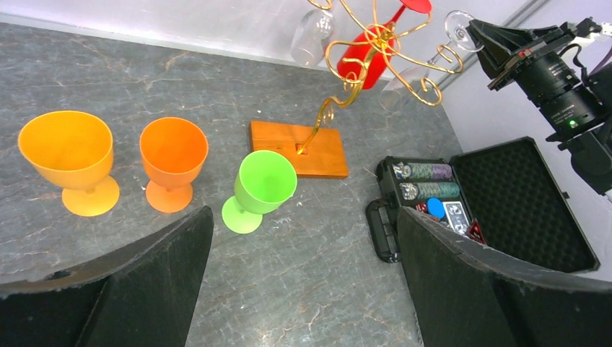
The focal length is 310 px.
To widen the gap between the orange cup at pixel 172,139 and the green cup at pixel 266,180 by moving only the orange cup at pixel 172,139, should it be shoved right or left in the image? Left
If the green cup at pixel 266,180 slid steadily rightward across the picture while the yellow-orange cup at pixel 64,141 stayed put, would their side-to-side gap shrink at first? No
If the orange cup at pixel 172,139 and the yellow-orange cup at pixel 64,141 swapped places, on which side of the orange cup at pixel 172,139 would the yellow-orange cup at pixel 64,141 then be in the image, right or left? Right
